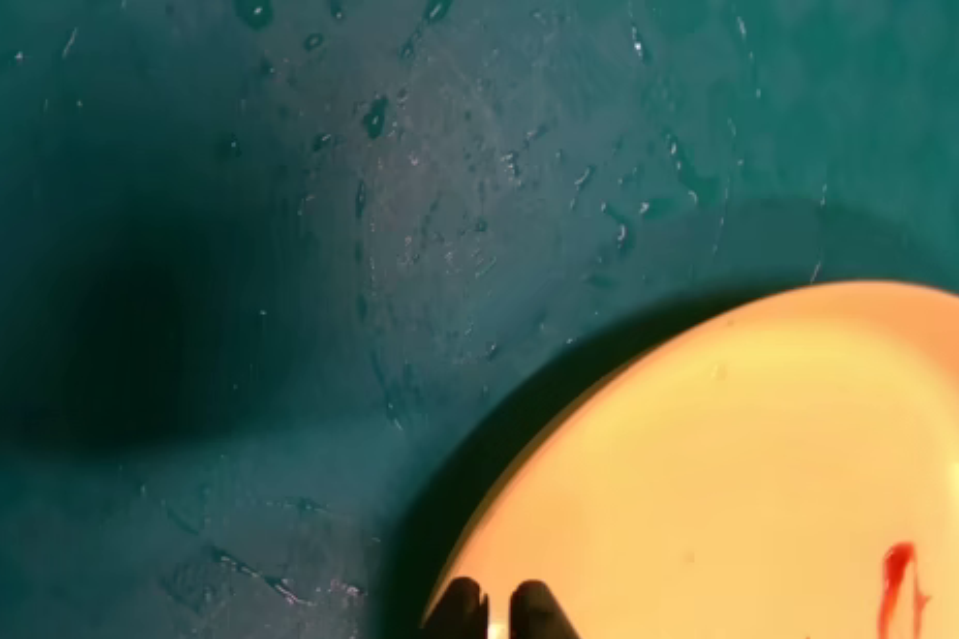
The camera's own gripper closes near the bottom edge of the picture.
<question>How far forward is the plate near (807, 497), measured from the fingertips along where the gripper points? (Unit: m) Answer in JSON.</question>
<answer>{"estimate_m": 0.057}</answer>
